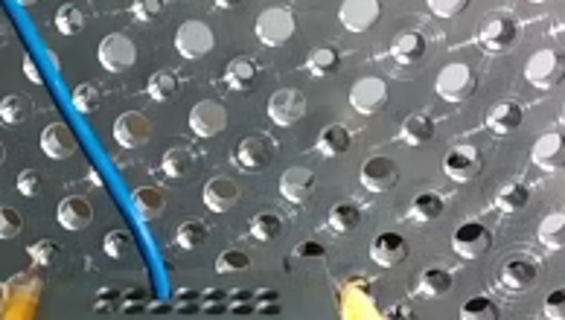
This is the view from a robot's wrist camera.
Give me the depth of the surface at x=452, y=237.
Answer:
0.227 meters from the camera.
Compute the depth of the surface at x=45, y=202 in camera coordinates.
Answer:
It's roughly 0.228 meters from the lens.
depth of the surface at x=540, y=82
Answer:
I'd say 0.217 meters.
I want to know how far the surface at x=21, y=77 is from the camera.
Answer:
Maybe 0.220 meters.
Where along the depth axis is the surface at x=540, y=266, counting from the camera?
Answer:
It's roughly 0.229 meters from the lens.
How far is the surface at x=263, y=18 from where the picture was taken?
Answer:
0.215 meters, roughly.
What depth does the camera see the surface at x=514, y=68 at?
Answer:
About 0.217 meters from the camera.
